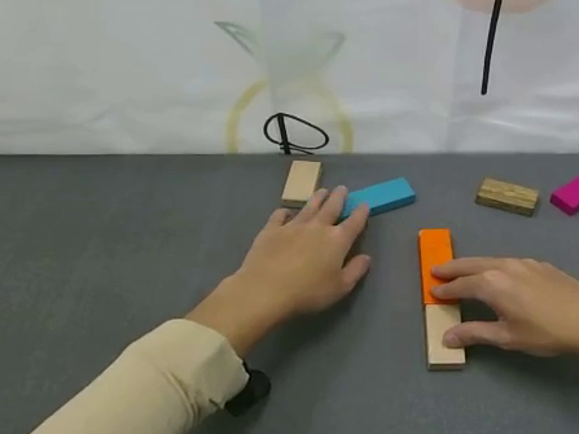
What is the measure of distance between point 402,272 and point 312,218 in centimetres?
9.8

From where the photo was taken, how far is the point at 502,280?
426mm

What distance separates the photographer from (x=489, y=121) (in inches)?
23.93

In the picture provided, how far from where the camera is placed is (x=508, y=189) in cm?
58.7

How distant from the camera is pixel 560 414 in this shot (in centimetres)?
44.3

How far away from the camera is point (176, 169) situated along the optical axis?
0.680 meters

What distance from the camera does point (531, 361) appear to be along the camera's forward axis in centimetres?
47.7

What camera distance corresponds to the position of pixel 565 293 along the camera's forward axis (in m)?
0.402

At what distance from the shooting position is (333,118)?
635 mm

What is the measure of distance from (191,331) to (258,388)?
0.099 m

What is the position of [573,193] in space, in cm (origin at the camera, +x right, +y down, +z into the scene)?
(28.4, -2.5, 57.1)

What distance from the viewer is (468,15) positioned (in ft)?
1.690

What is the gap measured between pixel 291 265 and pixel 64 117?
317mm

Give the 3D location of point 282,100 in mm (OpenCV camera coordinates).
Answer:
(-6, -128, 617)

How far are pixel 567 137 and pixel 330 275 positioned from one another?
331 millimetres

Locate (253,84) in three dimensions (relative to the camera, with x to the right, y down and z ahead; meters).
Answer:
(-0.034, -0.145, 0.616)

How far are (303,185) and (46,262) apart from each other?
24.0cm
